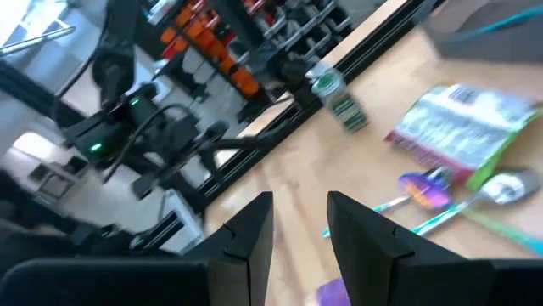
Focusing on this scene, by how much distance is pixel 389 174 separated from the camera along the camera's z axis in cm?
38.5

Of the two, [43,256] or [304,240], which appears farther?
[43,256]

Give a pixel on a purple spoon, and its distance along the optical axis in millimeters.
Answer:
[424, 184], 309 millimeters

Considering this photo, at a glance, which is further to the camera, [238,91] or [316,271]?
[238,91]

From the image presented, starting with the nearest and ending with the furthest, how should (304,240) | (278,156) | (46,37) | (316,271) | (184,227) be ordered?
1. (316,271)
2. (304,240)
3. (278,156)
4. (184,227)
5. (46,37)

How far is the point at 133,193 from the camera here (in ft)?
1.217

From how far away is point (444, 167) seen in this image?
1.040 feet

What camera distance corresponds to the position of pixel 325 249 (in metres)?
0.383

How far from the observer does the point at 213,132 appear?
45.4 centimetres

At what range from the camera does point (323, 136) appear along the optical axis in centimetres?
53.4

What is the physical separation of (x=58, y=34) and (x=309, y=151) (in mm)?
5117

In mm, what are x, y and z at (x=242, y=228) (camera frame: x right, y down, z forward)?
(-8, 19, 73)

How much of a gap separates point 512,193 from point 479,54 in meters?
0.222

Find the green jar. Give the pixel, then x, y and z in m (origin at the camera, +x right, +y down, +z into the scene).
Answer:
(334, 96), at (0.098, -0.092, 0.434)

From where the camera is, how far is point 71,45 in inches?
164.05

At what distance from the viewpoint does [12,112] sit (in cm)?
418.1

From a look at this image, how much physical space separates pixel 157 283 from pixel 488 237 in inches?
12.99

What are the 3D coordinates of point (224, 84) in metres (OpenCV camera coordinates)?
(-0.462, -0.670, 2.627)

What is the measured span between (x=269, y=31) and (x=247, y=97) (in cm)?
82.3

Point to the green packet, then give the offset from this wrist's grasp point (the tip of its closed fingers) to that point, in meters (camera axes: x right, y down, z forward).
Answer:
(467, 127), offset (0.215, -0.050, 0.207)
